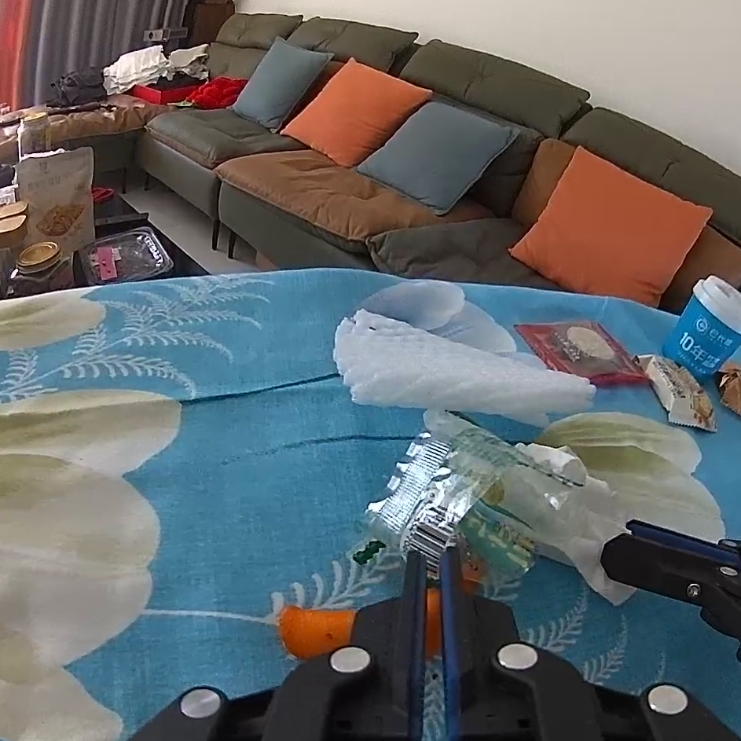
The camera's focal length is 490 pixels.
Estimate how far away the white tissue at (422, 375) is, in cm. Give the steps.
True span ~ 10.3 cm
Endpoints: (334, 348), (547, 414)
Span in pixels = sqrt((547 - 334)**2 + (414 - 348)**2) = 223 px
Distance = focal length * true span / span in pixels = 490 * 10.3 / 223 = 22.6 cm
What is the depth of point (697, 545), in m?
0.161
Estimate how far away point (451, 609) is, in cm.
9.4
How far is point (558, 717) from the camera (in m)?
0.061
